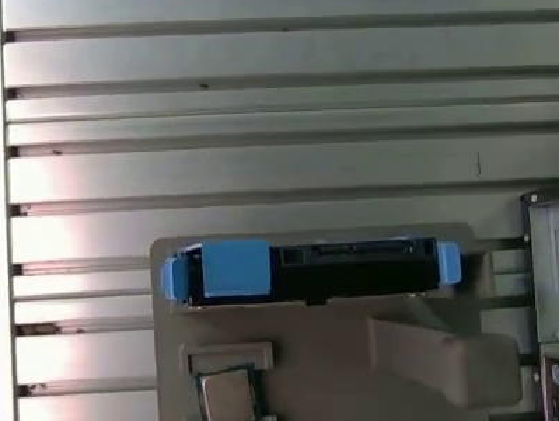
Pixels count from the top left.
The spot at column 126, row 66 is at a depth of 38 centimeters.
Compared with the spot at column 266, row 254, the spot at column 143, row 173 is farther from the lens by 16 centimeters.
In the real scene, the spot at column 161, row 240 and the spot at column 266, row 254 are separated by 16 centimeters, point to point.
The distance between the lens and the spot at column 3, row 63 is 37 centimeters.
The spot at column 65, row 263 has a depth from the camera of 36 centimeters.
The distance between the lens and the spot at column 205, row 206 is 37 centimeters.
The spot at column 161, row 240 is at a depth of 36 centimeters.
